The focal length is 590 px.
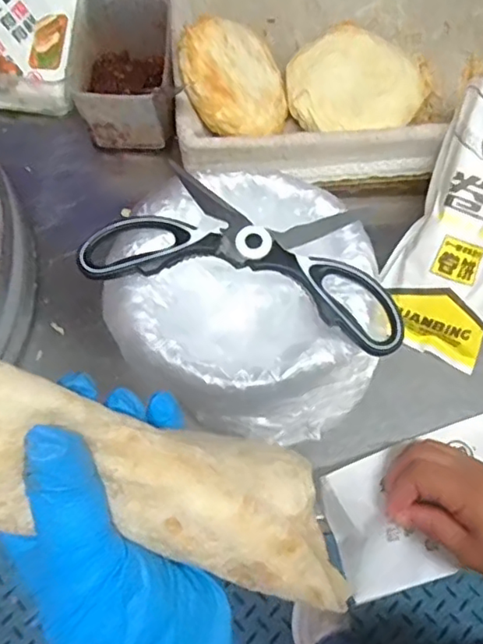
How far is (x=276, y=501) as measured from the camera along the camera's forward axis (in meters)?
0.240

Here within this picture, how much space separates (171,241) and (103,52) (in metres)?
0.239

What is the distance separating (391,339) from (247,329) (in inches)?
4.53

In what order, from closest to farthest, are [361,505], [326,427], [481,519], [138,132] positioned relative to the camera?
[481,519] < [361,505] < [326,427] < [138,132]

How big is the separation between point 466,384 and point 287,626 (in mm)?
845

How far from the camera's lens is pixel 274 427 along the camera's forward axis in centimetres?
41.8

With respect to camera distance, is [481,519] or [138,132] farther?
[138,132]

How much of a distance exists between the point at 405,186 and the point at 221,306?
0.203m

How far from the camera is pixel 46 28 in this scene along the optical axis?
50.9 cm

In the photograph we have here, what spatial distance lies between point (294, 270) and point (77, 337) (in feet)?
0.634

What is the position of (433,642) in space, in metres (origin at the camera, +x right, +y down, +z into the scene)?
(0.357, 0.594, 1.097)

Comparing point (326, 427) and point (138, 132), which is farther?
point (138, 132)

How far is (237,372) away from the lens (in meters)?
0.364

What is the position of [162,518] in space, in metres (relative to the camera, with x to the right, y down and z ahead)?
(-0.030, 0.074, 0.225)

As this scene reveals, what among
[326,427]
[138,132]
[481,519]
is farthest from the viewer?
[138,132]

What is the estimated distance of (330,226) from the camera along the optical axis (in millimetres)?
399

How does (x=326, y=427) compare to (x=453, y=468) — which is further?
(x=326, y=427)

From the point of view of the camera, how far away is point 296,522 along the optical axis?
241mm

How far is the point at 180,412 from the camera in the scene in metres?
0.257

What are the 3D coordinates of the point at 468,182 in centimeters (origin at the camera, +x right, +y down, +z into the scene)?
(16.3, -10.1, 41.4)

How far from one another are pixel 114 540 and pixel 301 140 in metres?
0.329

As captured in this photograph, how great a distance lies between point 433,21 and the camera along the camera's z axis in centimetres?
55.9

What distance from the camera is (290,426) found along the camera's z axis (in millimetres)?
419
